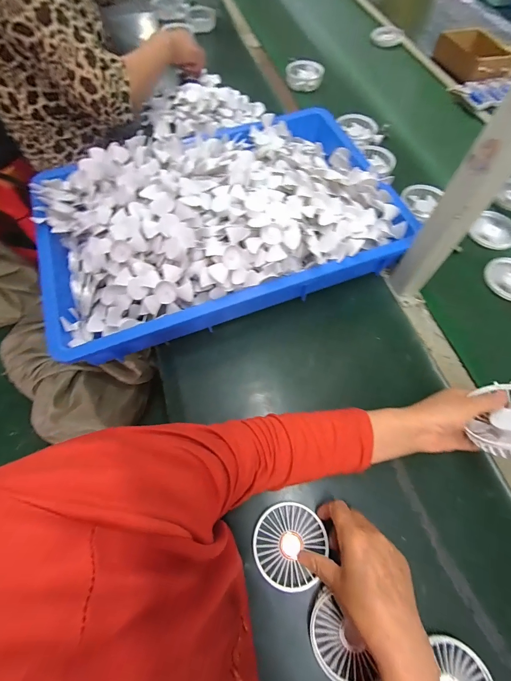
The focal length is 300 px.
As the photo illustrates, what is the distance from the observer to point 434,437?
13.59 inches

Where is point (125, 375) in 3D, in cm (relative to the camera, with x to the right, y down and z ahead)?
(-42.9, 11.7, 100.3)

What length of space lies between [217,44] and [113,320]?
919 mm

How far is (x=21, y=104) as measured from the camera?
0.66 metres

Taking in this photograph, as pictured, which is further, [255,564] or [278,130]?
[278,130]

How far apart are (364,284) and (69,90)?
2.196 ft

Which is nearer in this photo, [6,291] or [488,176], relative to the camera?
[488,176]

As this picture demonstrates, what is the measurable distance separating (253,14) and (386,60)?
42.7 cm

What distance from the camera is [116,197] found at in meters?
0.50

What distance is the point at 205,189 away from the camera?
1.499 ft

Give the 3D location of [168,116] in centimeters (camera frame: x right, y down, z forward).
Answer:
(-19.5, -50.1, 67.9)

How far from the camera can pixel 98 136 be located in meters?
0.77

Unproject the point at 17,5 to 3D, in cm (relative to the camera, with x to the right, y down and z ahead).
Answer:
(-39.4, -55.7, 50.3)

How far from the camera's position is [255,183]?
17.79 inches

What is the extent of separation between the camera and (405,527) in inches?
14.59

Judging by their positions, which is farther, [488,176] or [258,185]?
[258,185]

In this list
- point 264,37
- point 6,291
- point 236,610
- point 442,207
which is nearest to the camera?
point 236,610

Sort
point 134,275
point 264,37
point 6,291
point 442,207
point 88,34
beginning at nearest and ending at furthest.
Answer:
point 442,207, point 134,275, point 88,34, point 264,37, point 6,291

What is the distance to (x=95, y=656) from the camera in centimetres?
12.0

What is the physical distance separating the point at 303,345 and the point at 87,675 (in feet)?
1.33

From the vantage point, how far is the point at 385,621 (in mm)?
258

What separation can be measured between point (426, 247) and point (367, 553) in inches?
14.98

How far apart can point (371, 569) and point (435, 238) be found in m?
0.39
